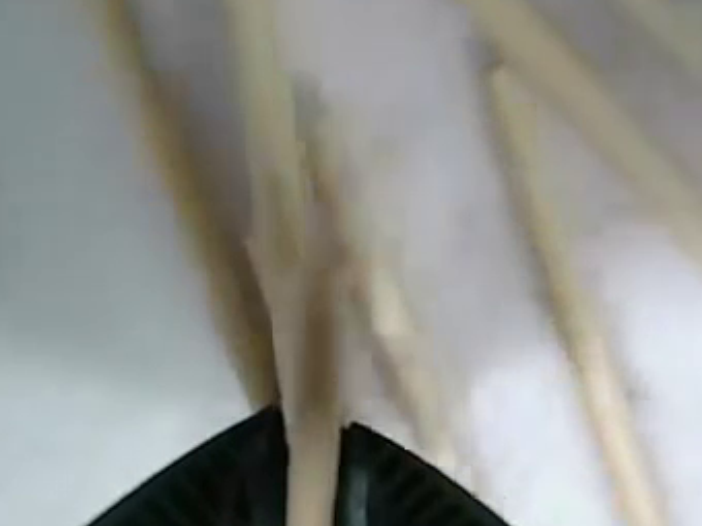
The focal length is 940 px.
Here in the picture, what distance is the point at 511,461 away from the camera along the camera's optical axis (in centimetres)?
14.1

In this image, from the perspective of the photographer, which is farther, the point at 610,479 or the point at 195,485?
the point at 610,479

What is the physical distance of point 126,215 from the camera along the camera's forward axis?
0.124m

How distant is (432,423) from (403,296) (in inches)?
0.85

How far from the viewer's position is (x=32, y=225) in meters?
0.124

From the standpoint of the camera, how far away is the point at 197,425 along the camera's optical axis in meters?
0.137

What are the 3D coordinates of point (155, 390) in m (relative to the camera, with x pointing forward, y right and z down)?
(0.135, -0.028, 0.019)

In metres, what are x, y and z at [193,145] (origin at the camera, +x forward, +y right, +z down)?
(0.121, -0.020, -0.015)

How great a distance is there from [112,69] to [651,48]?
0.066 m

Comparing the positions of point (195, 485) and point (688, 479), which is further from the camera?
point (688, 479)

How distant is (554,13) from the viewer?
116 mm

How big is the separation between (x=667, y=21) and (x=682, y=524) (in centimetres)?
7.7

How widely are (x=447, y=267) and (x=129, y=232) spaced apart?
1.71 inches

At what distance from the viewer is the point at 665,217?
12.7 centimetres

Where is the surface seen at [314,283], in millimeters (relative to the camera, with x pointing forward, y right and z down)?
(129, -5, 3)

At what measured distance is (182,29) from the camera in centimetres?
11.6

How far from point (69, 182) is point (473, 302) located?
5.7 centimetres

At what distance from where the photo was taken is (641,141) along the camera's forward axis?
122mm

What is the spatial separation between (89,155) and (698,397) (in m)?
0.092

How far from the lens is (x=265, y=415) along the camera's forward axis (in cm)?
13.1
